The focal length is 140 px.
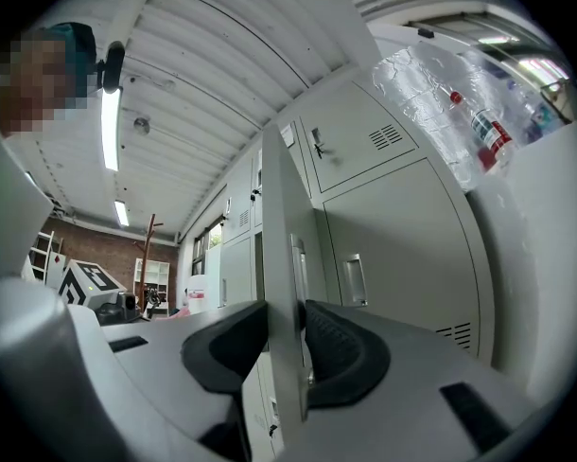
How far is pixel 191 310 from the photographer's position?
1.342 m

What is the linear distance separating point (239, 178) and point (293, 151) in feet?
1.314

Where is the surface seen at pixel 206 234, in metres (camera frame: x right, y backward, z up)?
(-2.071, -3.319, -0.085)

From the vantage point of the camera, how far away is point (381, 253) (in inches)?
9.70

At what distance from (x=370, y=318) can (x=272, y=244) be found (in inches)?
3.26

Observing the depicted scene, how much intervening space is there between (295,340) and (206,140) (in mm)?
2212

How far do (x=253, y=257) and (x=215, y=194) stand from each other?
7.503 ft

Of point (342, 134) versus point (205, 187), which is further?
point (205, 187)

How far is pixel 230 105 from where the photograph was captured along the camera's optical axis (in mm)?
1200

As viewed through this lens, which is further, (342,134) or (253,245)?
(253,245)

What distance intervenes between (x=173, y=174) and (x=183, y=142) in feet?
2.402

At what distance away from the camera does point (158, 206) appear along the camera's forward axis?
256.9 cm

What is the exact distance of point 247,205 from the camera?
24.58 inches

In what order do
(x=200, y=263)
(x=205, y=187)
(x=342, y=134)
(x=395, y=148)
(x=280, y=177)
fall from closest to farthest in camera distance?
(x=280, y=177)
(x=395, y=148)
(x=342, y=134)
(x=205, y=187)
(x=200, y=263)

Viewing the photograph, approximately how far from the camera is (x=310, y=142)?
1.451 feet

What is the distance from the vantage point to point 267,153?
13.1 cm

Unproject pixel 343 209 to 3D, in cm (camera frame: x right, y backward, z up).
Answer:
(12.9, -32.0, 5.0)

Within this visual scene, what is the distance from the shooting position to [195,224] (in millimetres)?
3167

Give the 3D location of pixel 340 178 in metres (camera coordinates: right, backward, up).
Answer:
(0.134, -0.341, 0.134)

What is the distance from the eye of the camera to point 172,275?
3.612 meters

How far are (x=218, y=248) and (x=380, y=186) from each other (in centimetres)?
300.0

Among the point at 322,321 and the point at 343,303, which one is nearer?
the point at 322,321

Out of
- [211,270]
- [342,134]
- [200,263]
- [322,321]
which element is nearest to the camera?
[322,321]
